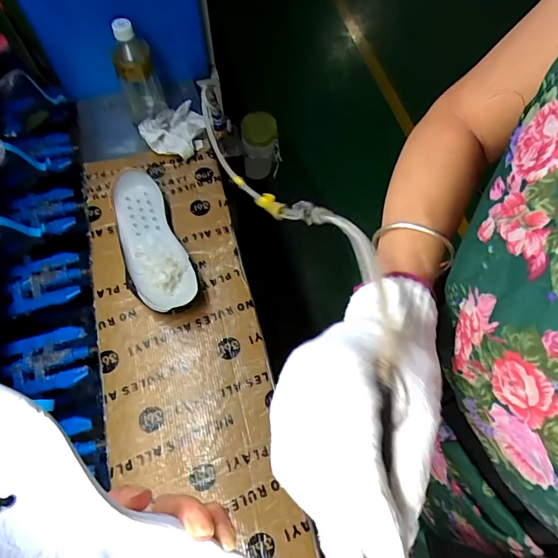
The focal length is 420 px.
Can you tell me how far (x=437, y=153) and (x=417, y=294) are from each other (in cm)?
14.1

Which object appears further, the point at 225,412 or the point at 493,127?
the point at 225,412

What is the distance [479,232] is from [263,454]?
1.395 ft

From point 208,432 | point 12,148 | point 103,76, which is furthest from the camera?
point 103,76

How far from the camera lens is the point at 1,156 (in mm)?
660

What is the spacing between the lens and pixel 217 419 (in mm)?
563

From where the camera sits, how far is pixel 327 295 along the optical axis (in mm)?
1130

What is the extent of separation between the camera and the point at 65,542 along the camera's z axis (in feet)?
0.55

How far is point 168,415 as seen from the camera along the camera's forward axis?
0.56m

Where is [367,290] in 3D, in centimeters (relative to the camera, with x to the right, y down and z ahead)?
(6.0, 0.8, 28.1)

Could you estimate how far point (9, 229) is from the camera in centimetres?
63.1

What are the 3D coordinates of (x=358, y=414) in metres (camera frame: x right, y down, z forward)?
(0.037, 0.062, 0.192)

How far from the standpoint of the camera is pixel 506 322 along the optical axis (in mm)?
214

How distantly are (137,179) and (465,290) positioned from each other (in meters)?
0.57

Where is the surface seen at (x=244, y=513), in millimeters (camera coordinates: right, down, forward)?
(-43, 290, 518)

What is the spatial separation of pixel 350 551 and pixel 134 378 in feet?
1.50

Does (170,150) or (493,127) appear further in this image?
(170,150)

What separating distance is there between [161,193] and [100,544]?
0.58m

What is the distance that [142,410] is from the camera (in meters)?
0.56

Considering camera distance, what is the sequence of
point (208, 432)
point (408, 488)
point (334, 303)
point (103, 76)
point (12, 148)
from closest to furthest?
point (408, 488), point (208, 432), point (12, 148), point (103, 76), point (334, 303)

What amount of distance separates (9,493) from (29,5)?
0.73m

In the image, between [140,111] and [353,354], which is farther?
[140,111]

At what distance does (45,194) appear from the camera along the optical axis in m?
0.73
